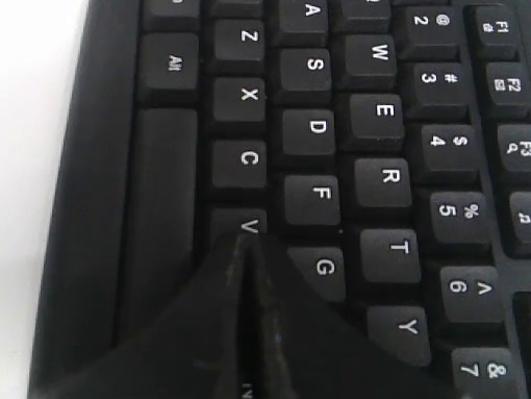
**Measured only along the gripper's pointing direction, how far away from the fingertips is the space bar at (x=157, y=218)?**
approximately 1.7 cm

**Please say if the space bar at (x=157, y=218) is on the left or right of the tool.**
left

